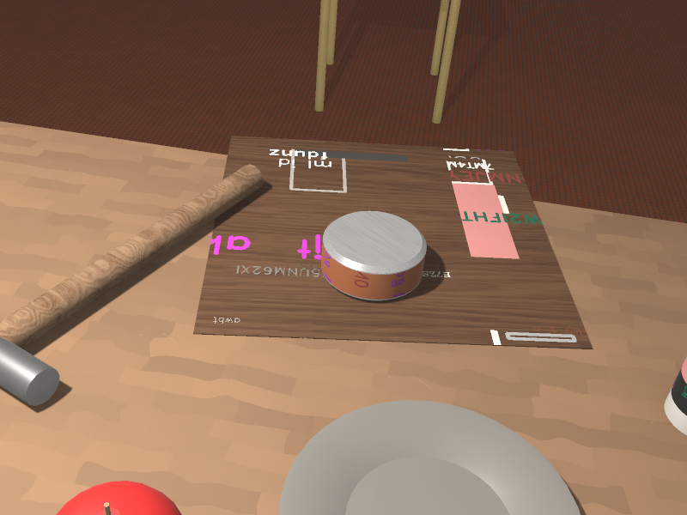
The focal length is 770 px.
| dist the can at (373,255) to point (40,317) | 24.8 centimetres. |
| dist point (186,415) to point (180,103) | 206.3 centimetres. |
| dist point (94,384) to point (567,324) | 35.9 centimetres. |
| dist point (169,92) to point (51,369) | 212.1 centimetres. |
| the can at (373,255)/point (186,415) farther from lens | The can at (373,255). |
